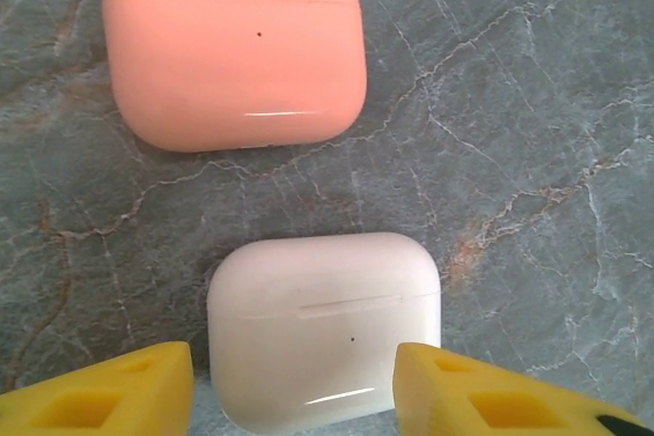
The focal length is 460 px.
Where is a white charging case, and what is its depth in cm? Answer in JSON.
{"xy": [311, 316], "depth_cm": 10.1}
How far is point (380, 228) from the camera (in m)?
0.131
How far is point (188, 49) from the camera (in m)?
0.092
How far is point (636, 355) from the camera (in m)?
0.170
